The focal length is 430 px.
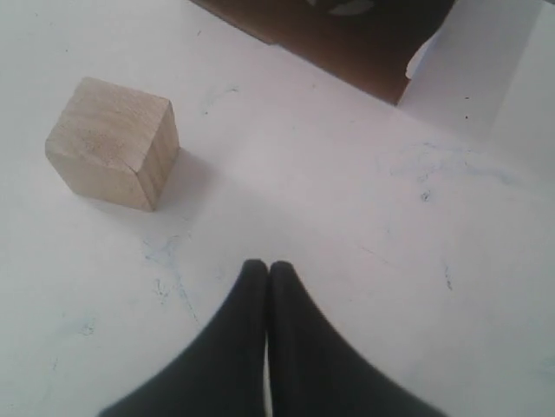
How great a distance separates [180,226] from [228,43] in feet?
0.641

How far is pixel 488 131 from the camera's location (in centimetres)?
39.1

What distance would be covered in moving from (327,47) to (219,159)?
0.541ft

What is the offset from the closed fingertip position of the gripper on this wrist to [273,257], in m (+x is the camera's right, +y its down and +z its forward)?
(-0.001, 0.017, 0.195)

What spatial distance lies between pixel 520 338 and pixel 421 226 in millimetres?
101

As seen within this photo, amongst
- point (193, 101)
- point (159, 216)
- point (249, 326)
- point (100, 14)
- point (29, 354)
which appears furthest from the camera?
point (100, 14)

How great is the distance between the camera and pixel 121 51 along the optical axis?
0.397 meters

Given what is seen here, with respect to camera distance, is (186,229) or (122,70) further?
(122,70)

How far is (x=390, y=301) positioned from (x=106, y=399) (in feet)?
0.645

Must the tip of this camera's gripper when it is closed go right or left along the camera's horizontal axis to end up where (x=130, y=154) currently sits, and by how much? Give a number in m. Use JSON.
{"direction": "left", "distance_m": 0.091}

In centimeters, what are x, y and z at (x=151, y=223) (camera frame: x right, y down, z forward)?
(-9.3, 2.4, 31.9)

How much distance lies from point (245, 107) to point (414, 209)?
168mm

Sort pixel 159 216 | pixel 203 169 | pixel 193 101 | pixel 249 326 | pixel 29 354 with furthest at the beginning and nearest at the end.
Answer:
1. pixel 193 101
2. pixel 203 169
3. pixel 159 216
4. pixel 29 354
5. pixel 249 326

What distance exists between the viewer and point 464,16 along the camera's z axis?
0.464 metres

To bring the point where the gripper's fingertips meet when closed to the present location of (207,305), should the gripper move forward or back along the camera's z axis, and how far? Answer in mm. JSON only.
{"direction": "forward", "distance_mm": 175}

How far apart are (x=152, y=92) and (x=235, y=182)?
11.6cm

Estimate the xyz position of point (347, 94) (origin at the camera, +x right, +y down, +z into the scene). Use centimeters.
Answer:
(6.6, -9.0, 39.7)

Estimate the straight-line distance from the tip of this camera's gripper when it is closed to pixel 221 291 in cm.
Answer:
18.8

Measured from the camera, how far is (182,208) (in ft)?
1.073

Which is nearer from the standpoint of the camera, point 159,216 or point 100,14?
point 159,216

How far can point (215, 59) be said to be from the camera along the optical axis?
0.403 meters

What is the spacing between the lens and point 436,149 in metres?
0.376

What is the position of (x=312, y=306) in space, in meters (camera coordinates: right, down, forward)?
(0.008, 0.026, 0.098)

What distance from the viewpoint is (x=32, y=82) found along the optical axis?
372 millimetres

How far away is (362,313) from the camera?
0.991 feet

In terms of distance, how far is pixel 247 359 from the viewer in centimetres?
7.5
